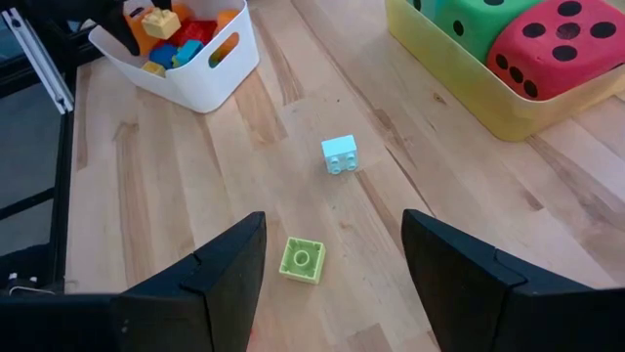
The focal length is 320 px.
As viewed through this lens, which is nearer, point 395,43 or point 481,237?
point 481,237

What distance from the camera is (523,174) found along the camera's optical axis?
29.5 centimetres

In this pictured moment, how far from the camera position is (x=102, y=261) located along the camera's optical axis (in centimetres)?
32.9

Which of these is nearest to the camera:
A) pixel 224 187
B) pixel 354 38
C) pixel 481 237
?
pixel 481 237

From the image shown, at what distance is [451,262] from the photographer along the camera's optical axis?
0.079 meters

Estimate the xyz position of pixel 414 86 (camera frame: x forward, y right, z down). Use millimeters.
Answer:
(376, 123, -103)

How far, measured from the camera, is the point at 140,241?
1.096 ft

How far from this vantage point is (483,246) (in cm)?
7.8

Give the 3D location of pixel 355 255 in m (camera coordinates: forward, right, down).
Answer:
(0.285, 0.041, 0.073)

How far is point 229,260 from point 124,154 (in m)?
0.404

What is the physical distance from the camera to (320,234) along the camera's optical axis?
0.301 metres

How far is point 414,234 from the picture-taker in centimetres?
10.0

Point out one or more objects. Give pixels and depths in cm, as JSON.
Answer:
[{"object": "white tray", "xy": [200, 83], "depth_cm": 37.4}, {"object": "yellow tray", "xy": [459, 88], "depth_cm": 33.8}, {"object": "red die", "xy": [562, 54], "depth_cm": 25.4}, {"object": "light green block", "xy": [302, 260], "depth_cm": 27.2}]

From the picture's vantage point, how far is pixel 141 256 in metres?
0.324

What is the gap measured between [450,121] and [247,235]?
31.4 centimetres

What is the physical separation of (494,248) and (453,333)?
24mm

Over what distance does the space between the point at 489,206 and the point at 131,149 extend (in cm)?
41.6

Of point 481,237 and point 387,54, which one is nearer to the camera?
point 481,237
